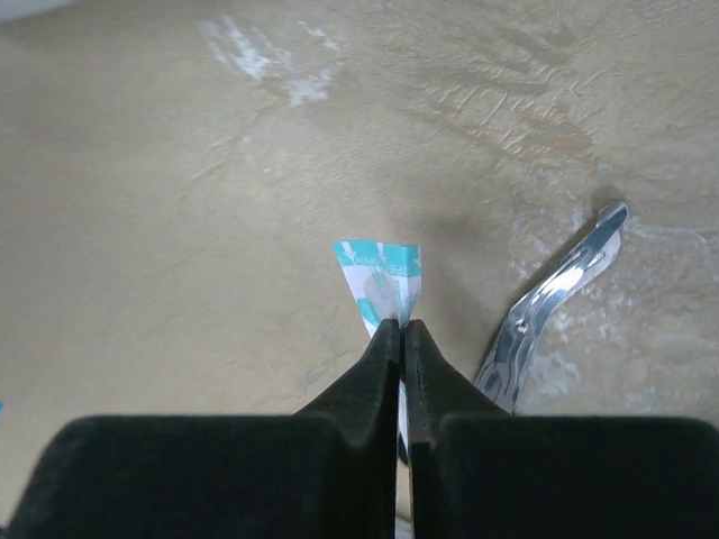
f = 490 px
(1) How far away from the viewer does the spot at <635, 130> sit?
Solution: ~13.9 cm
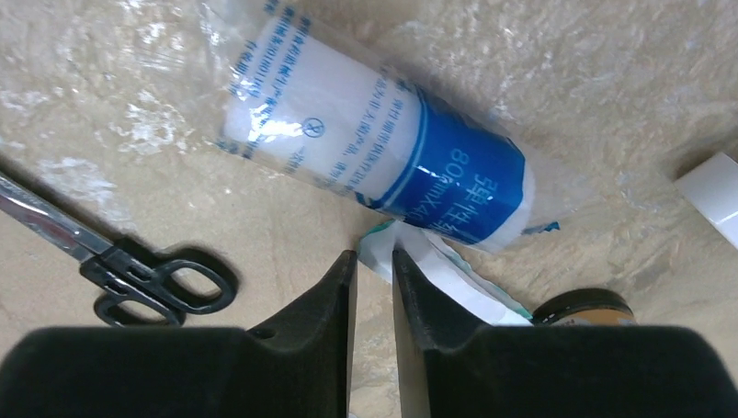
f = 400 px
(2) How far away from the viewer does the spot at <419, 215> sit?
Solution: ~10.5 cm
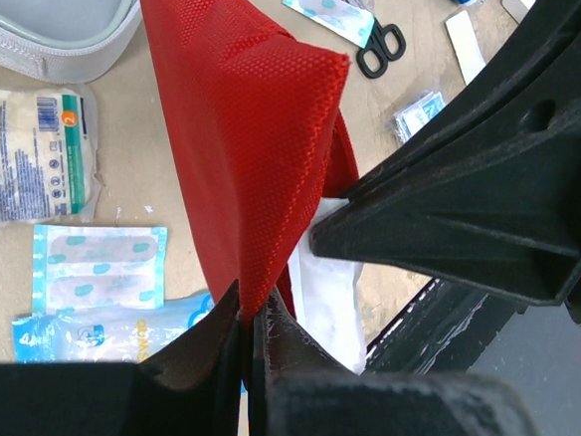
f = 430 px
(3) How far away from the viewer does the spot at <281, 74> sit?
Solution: ~8.2 cm
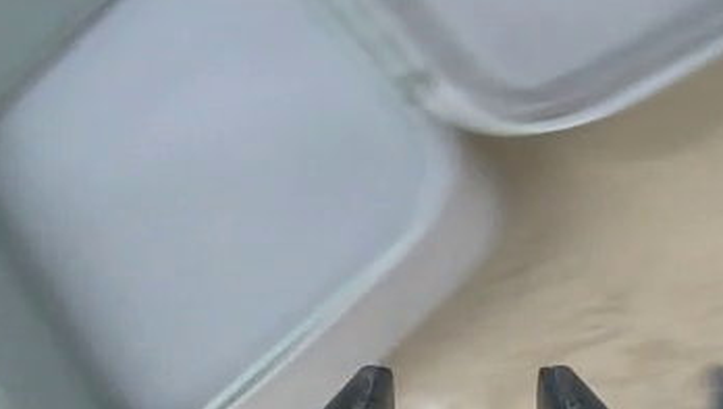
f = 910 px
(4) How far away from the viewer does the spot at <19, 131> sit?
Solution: ~50.5 cm
